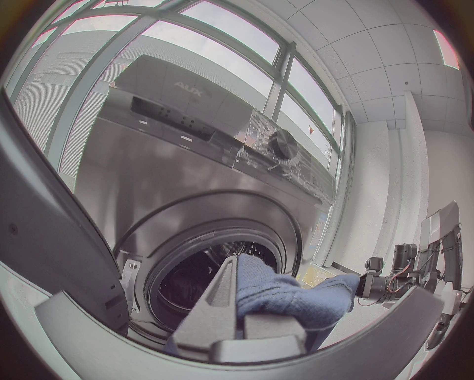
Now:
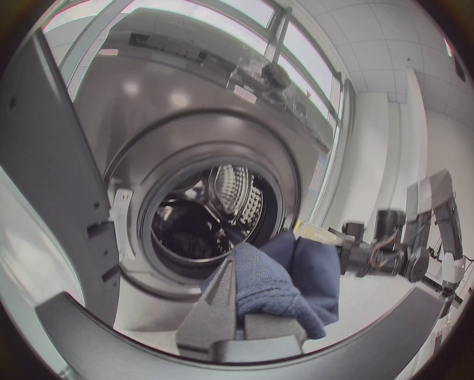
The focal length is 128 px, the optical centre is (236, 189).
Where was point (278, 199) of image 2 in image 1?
[278, 262]
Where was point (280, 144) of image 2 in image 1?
[282, 212]
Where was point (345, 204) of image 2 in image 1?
[349, 238]
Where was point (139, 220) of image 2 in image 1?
[147, 285]
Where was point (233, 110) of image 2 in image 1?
[238, 189]
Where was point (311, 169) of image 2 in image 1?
[313, 227]
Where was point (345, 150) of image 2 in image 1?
[347, 184]
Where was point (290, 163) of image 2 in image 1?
[292, 227]
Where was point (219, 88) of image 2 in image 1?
[225, 169]
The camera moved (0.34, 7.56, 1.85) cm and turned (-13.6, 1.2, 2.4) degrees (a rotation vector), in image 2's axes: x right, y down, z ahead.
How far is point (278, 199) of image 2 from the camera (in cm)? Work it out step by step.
Match in image 1: (278, 262)
Lens distortion: too large to triangulate
Estimated depth ≈ 29.2 cm
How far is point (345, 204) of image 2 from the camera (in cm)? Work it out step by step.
Match in image 1: (349, 238)
Lens distortion: too large to triangulate
Estimated depth ≈ 178.4 cm
